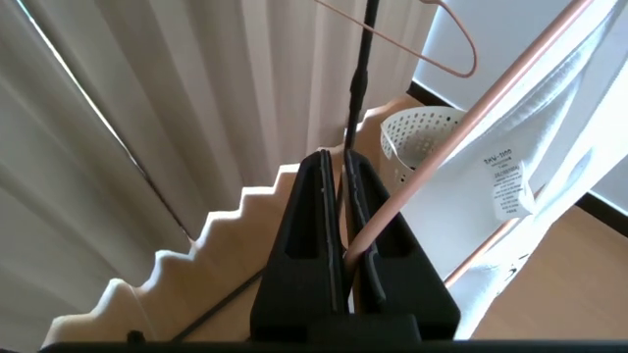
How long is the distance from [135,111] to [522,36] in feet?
4.449

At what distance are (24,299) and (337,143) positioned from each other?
124.1 centimetres

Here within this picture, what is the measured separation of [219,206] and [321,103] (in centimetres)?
55.5

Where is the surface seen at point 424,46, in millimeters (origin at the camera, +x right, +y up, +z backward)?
(548, 627, -1516)

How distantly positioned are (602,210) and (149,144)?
5.658 feet

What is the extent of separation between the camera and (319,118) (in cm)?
127.8

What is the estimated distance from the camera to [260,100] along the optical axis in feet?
3.207

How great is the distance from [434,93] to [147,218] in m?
1.425

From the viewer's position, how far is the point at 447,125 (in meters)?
1.327

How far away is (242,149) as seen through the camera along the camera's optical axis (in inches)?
42.51

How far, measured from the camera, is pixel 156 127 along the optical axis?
0.794 meters

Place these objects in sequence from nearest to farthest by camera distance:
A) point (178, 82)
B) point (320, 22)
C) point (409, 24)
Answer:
point (178, 82)
point (320, 22)
point (409, 24)

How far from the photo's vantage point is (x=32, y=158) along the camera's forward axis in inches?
25.39

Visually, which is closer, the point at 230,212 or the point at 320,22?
the point at 320,22

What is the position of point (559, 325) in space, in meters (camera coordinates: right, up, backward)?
(0.878, -0.522, -1.101)

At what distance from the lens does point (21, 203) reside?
0.693 meters

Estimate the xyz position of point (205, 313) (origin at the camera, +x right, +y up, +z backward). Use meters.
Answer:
(-0.374, -0.489, -1.134)

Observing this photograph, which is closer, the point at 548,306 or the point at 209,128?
the point at 209,128

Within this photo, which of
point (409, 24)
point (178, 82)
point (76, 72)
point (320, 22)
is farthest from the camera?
point (409, 24)

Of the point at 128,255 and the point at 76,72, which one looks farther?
the point at 128,255

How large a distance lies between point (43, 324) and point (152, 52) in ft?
3.123

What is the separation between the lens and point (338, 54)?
108.4cm

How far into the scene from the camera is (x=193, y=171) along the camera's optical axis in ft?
3.261
